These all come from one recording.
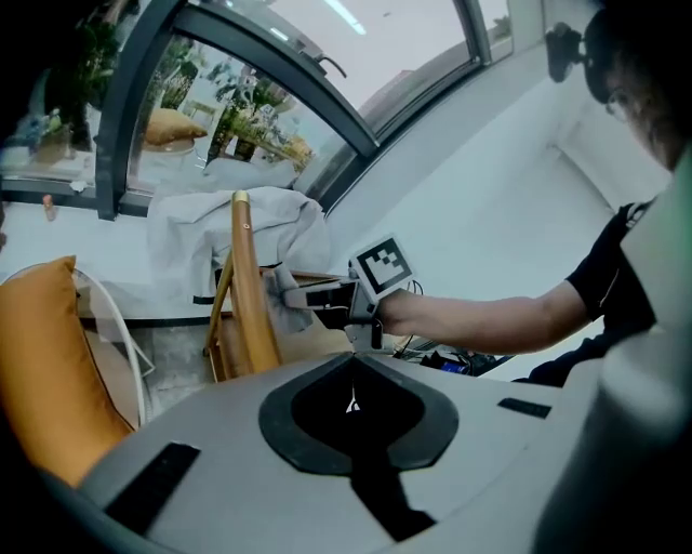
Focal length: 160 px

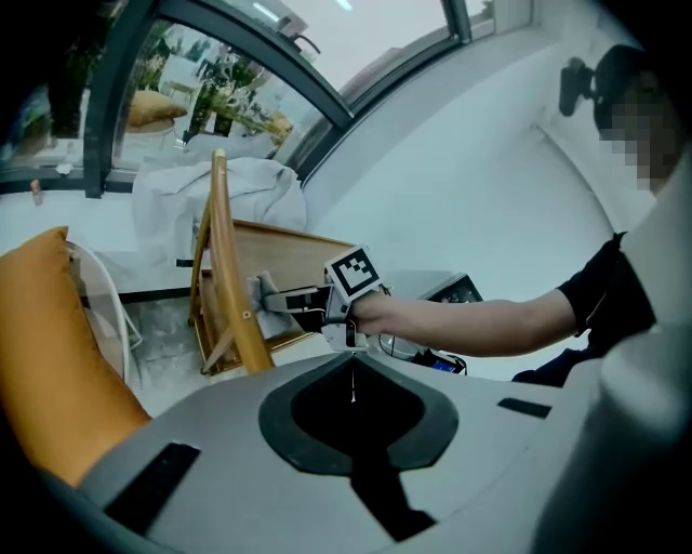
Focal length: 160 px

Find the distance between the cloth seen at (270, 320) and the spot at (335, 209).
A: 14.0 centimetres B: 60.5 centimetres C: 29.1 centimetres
B
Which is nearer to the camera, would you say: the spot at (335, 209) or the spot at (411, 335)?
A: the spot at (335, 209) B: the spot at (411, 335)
B
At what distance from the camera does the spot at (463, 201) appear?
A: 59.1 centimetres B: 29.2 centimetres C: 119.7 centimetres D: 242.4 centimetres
C
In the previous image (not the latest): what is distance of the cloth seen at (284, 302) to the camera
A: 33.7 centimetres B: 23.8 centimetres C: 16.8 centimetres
B
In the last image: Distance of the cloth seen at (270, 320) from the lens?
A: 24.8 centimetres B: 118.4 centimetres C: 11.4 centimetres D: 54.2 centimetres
A
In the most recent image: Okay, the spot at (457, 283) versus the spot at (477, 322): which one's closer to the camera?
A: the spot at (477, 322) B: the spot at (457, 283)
A
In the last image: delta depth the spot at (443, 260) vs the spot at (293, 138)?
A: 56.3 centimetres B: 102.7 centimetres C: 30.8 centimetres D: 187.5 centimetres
A
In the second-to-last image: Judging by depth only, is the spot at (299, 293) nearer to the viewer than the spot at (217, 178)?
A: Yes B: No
A
